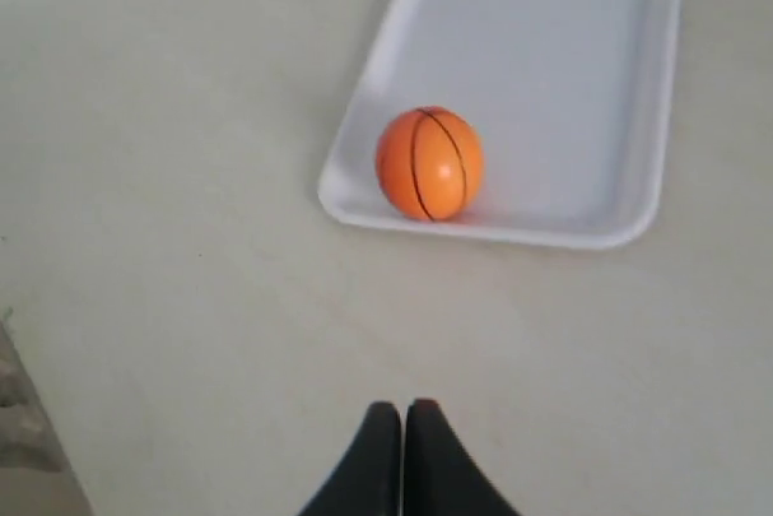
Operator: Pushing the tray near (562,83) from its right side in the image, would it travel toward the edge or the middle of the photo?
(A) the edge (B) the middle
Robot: (B) the middle
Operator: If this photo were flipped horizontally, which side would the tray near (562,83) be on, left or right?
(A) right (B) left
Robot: (B) left
